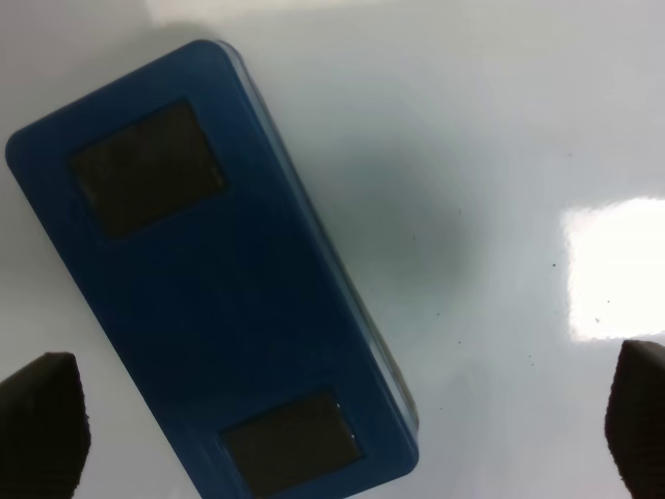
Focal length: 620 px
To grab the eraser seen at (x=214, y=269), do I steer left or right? left
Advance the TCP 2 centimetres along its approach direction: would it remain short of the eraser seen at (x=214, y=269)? yes
